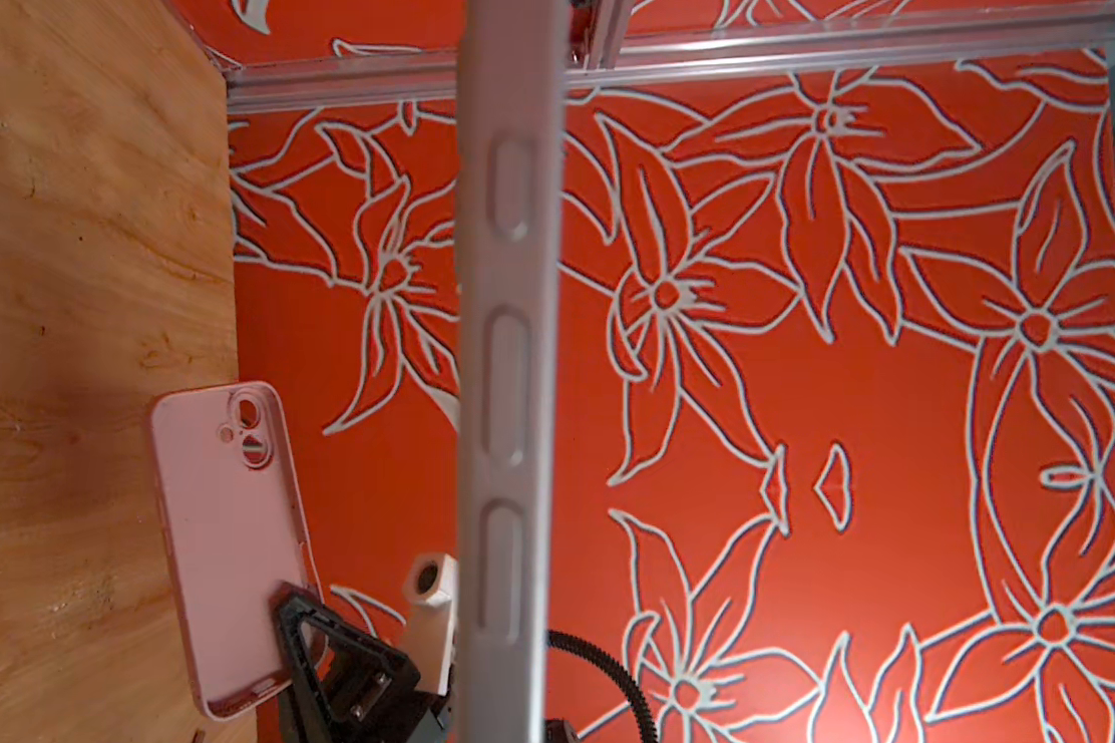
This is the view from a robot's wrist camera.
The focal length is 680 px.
<question>With pixel columns counted from the left edge, is the centre column minus the phone's column negative or positive?</question>
<answer>positive</answer>
<question>Suppose the image is cut in two down the middle and only the left piece is saved. Is the phone in the saved piece?</question>
<answer>yes</answer>
